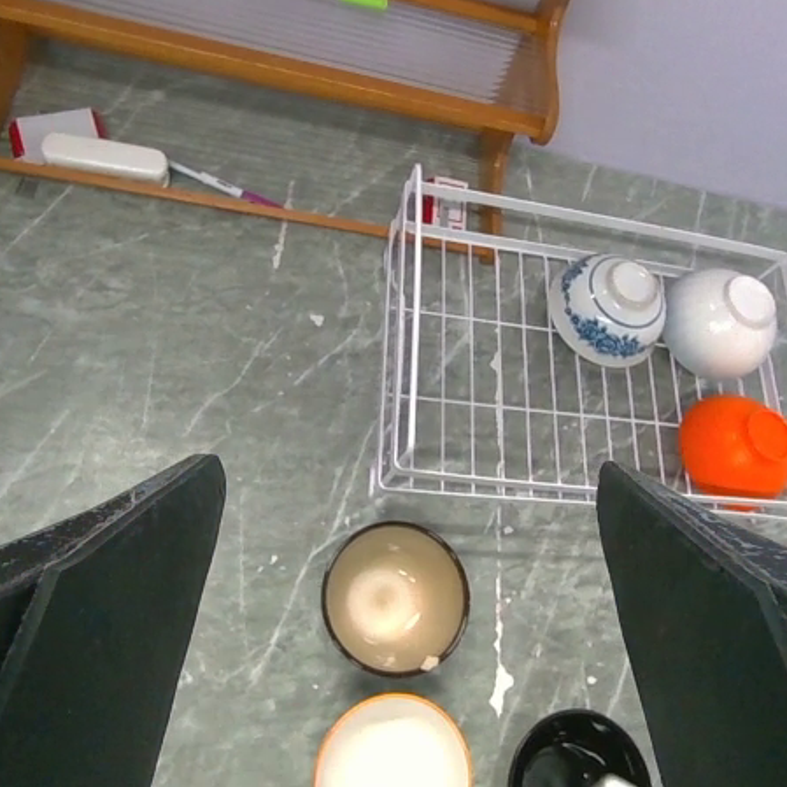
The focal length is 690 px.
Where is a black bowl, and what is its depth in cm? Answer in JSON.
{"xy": [577, 747], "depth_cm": 53.3}
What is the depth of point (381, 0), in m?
0.596
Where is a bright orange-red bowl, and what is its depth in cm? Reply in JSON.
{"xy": [737, 444], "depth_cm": 59.6}
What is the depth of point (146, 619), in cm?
11.6
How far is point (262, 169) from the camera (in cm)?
69.0
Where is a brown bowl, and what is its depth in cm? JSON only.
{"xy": [393, 584], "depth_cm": 55.7}
